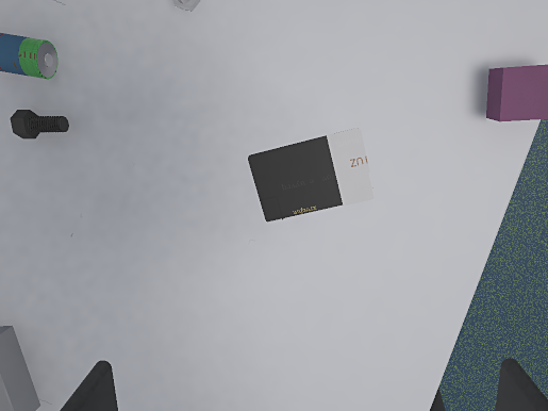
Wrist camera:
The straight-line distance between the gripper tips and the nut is 29 centimeters.
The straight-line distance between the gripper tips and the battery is 33 centimeters.
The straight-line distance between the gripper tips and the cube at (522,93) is 25 centimeters.
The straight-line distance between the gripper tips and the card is 25 centimeters.
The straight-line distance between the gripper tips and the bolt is 33 centimeters.
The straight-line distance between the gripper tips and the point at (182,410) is 36 centimeters.
